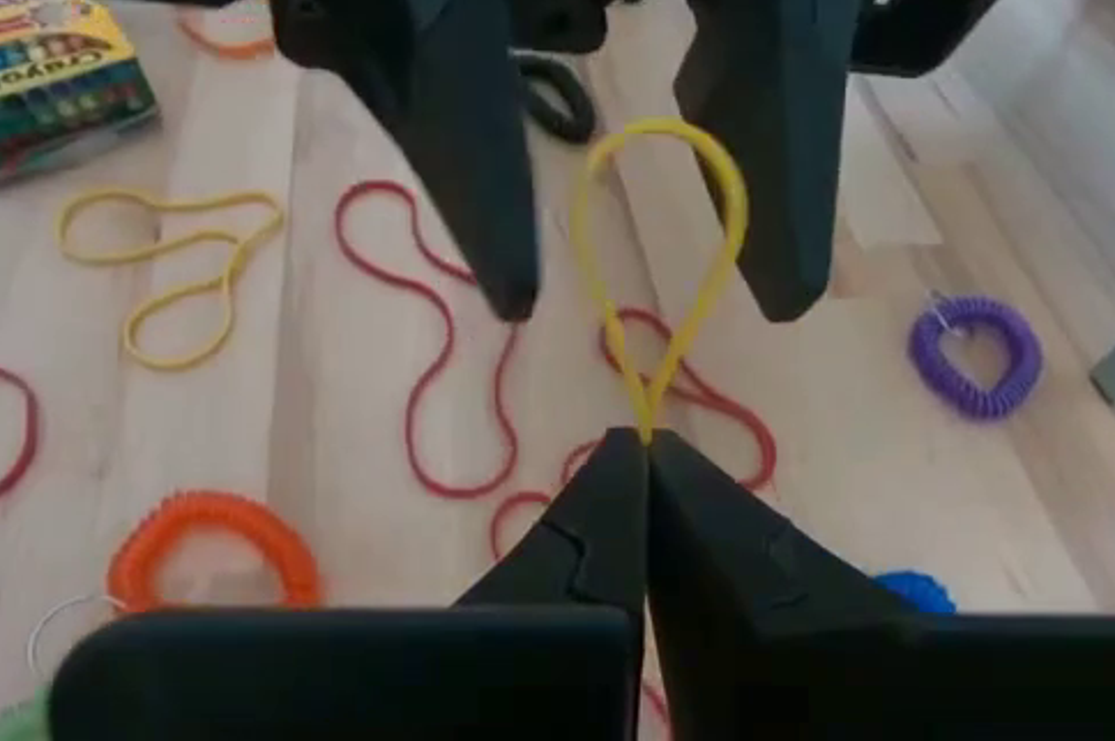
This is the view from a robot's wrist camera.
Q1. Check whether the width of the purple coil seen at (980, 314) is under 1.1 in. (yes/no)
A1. no

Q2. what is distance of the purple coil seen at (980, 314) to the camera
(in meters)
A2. The camera is 0.29 m from the purple coil seen at (980, 314).

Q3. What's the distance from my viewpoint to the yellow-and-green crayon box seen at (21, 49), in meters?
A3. Roughly 0.30 m.

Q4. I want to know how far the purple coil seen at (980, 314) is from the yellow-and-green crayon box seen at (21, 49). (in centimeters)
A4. Roughly 40 cm.

